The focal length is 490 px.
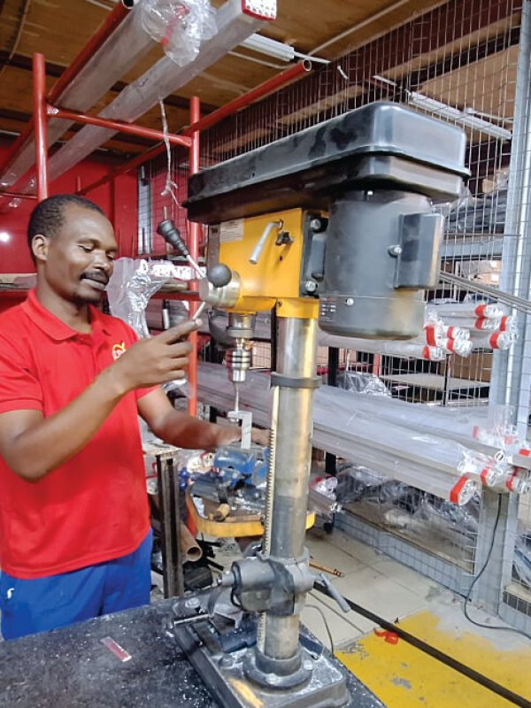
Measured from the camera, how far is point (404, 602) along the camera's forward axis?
2207 mm

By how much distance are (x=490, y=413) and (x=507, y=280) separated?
581mm

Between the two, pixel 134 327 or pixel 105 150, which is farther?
pixel 105 150

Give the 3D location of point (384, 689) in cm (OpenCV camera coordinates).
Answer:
(41, 115, 167)

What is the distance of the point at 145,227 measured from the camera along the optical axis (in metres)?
4.65

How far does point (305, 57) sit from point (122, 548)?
253 centimetres

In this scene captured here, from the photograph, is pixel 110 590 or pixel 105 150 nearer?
pixel 110 590

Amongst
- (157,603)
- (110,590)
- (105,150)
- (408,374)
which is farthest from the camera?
(105,150)

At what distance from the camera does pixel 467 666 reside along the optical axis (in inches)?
68.8

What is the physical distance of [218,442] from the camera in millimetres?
1106

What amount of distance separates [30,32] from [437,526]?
10.9ft

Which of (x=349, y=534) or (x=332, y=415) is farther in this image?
(x=349, y=534)

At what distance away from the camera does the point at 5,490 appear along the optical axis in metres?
1.02

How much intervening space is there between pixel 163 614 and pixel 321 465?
103 inches

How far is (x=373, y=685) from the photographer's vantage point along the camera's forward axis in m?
1.69

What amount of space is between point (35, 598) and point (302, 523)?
28.8 inches

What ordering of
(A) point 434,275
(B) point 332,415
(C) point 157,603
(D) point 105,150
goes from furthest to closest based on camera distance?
1. (D) point 105,150
2. (B) point 332,415
3. (C) point 157,603
4. (A) point 434,275

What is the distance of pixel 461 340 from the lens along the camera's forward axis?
199 cm

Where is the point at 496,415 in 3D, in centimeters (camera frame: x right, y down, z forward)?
(99, 26, 208)

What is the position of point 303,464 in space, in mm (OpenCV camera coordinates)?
(47, 137, 602)

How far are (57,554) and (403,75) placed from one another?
9.61 feet

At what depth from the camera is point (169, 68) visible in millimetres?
1606

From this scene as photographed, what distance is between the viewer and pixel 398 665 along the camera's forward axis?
1.79m
